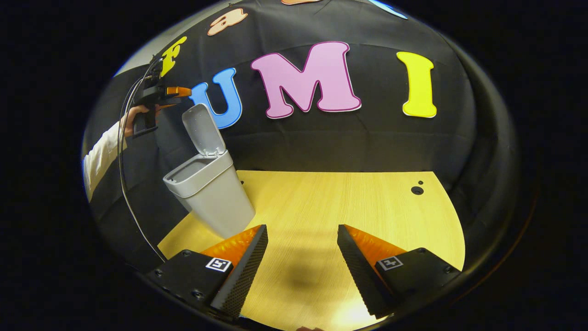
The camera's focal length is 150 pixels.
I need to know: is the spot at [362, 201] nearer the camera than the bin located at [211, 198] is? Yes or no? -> no
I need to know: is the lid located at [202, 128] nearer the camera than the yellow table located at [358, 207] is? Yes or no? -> yes
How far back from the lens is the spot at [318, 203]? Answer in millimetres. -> Close to 535mm.
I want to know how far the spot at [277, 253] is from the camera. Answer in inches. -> That's 14.8in.
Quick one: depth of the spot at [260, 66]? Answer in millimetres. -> 407mm, roughly.
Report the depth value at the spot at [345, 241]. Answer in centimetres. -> 11.7cm.
